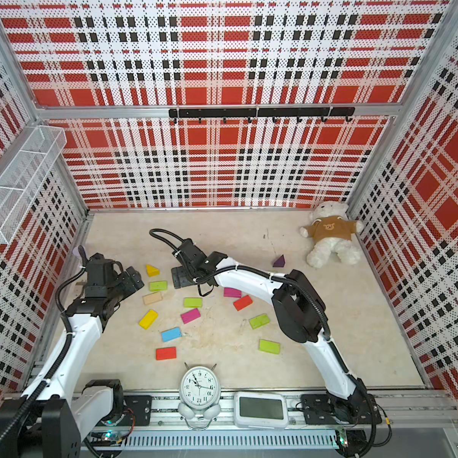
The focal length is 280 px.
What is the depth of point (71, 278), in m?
0.628
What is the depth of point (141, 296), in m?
0.968
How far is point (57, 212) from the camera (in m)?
1.080
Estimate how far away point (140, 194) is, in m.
1.236
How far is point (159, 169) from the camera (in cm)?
113.3
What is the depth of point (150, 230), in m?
0.826
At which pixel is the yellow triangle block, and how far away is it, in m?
(151, 271), 1.024 m
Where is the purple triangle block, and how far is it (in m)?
(280, 263), 1.034 m
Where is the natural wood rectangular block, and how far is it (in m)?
(154, 297), 0.966 m
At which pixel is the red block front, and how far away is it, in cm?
(165, 353), 84.8 cm
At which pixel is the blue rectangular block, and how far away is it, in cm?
(174, 333), 88.4 cm
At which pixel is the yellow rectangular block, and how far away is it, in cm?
(151, 316), 91.6 cm
